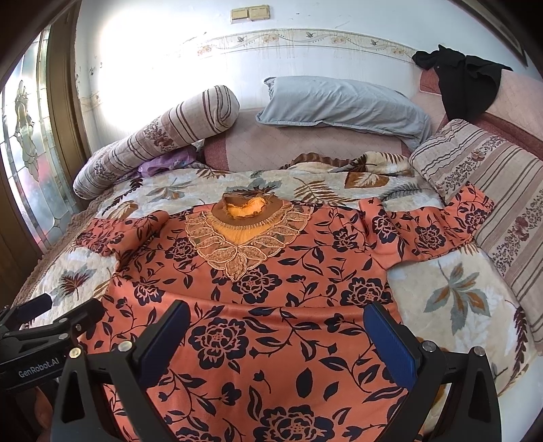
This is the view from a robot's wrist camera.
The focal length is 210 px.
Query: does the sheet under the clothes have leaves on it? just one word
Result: yes
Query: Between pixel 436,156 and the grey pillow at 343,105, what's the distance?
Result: It's about 34.1 cm.
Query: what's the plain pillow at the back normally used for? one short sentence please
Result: it's used for resting your head on.
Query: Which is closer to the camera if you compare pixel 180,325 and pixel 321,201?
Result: Pixel 180,325 is nearer the lens.
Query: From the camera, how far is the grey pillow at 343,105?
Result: Somewhere near 50.6 cm.
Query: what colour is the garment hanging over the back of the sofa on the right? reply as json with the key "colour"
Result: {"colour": "black"}
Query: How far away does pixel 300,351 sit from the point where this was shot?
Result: 21.5 cm from the camera.
